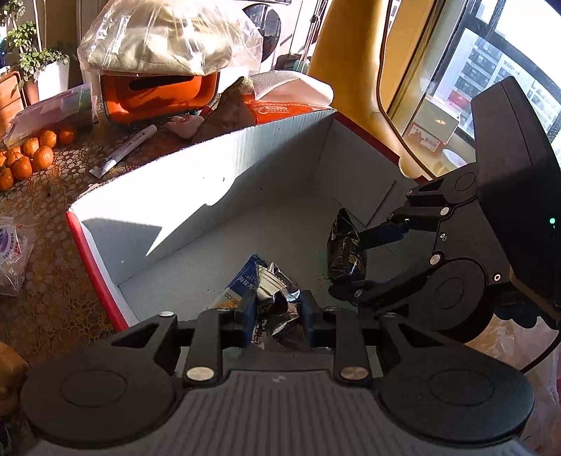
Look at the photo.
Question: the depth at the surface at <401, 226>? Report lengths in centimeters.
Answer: Roughly 19 cm.

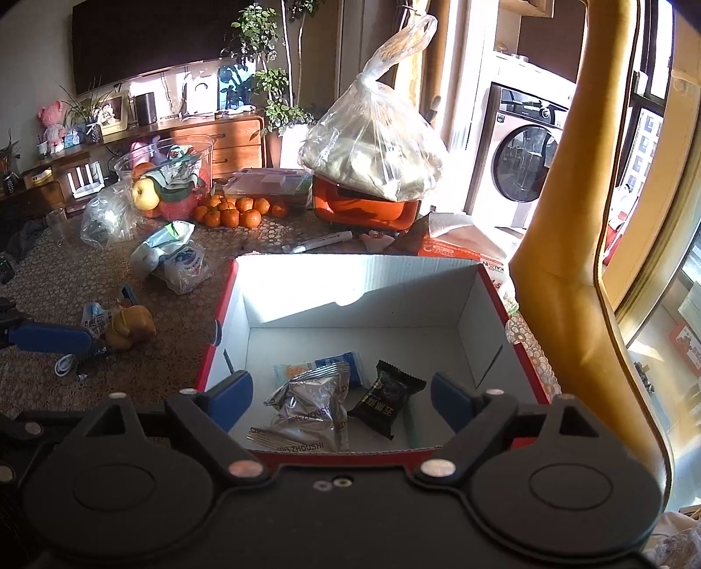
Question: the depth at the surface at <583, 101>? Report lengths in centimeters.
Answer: Roughly 36 cm.

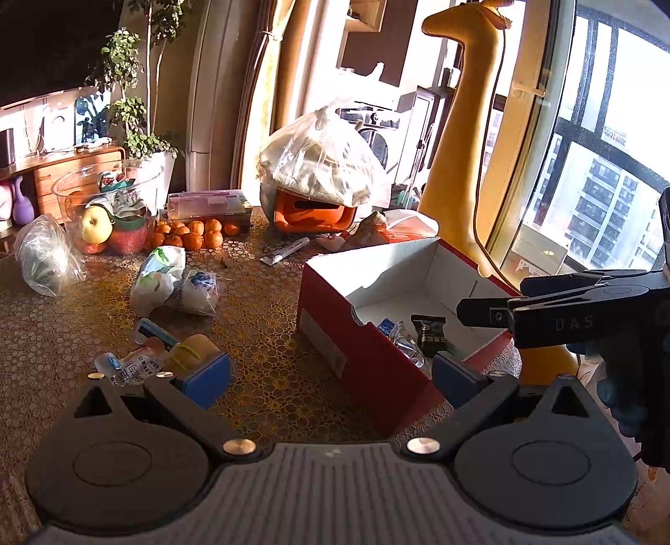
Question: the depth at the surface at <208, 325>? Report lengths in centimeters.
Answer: Roughly 41 cm.

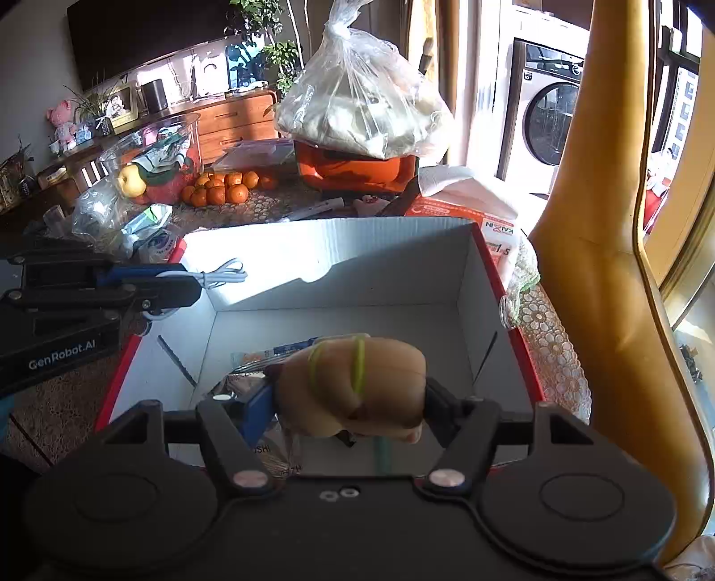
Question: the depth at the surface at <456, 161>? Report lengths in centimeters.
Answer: Roughly 145 cm.

